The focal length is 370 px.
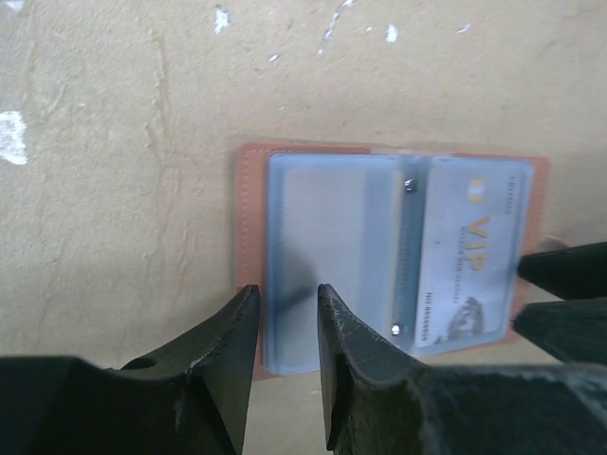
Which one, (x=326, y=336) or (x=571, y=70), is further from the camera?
(x=571, y=70)

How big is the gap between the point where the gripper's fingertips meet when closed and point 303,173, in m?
0.050

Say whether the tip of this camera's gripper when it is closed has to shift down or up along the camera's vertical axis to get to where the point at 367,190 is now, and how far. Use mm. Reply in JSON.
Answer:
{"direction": "up", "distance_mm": 43}

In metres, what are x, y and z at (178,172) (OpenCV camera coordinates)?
(-0.050, -0.023, 0.141)

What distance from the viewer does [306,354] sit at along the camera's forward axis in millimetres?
171

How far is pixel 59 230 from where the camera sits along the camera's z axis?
0.436ft

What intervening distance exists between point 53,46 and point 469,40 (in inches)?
6.57

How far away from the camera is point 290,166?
0.153 meters

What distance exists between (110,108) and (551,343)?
7.25 inches

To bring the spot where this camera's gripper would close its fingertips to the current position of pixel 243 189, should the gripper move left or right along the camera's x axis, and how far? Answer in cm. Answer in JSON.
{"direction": "left", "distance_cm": 1.8}

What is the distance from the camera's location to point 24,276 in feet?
0.435

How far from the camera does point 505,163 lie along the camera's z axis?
0.562 feet

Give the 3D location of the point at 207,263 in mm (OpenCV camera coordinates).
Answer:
(-42, 13, 152)

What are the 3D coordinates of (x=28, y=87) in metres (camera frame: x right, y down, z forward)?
(-0.093, -0.048, 0.121)

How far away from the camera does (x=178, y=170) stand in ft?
0.463

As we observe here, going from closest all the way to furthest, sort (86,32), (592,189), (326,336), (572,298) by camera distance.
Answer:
(326,336) → (86,32) → (572,298) → (592,189)

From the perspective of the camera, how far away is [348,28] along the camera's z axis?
5.88 inches

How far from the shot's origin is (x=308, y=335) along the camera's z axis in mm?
169

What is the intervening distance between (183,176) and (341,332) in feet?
0.289

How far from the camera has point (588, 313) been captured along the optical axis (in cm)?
12.9

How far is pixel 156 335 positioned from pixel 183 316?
0.043 ft

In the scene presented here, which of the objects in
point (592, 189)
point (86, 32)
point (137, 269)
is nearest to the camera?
point (86, 32)

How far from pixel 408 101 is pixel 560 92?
0.090 metres

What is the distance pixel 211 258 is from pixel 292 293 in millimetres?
38

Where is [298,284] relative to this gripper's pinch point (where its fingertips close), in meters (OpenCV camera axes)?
(0.004, -0.001, 0.015)

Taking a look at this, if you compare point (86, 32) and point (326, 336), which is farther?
point (86, 32)

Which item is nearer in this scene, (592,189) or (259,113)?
(259,113)
